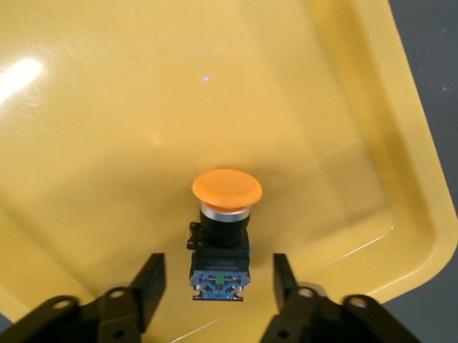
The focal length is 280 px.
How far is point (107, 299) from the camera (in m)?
0.110
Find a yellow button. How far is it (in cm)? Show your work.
Pixel: (226, 189)
Edge pixels: (192, 190), (261, 190)
Apparent span = 261 - 192 = 69 px
True span: about 3.8 cm
Distance = focal length * true span / apparent span = 280 * 3.8 / 69 = 15.4 cm
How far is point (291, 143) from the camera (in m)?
0.170
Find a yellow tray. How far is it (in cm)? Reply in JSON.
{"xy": [145, 96], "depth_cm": 15.4}
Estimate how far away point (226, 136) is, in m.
0.165
